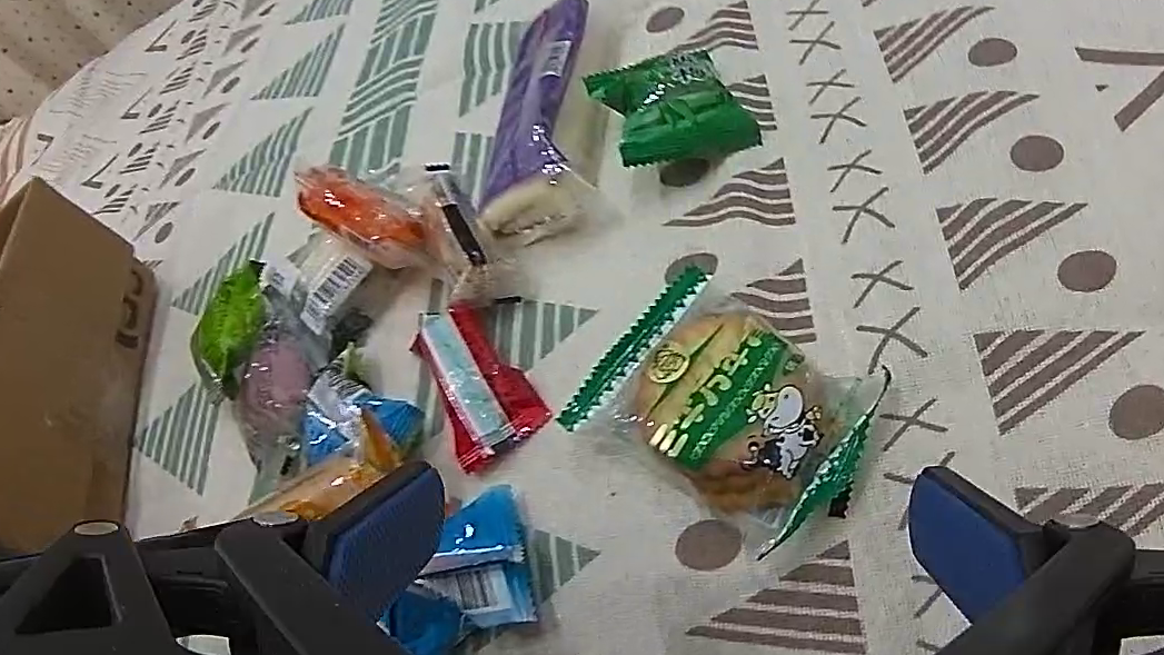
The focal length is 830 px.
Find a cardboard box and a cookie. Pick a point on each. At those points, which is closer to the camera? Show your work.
Cardboard box: pixel (11, 406), depth ~ 26.4 cm
Cookie: pixel (727, 396), depth ~ 21.5 cm
Comparison: 21.5 < 26.4
Answer: cookie
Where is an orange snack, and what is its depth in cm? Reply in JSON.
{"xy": [357, 210], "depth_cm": 29.0}
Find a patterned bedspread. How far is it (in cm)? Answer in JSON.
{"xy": [1141, 150], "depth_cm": 22.6}
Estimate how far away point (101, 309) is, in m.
0.338
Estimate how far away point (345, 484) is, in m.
0.228
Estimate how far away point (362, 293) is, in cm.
30.5
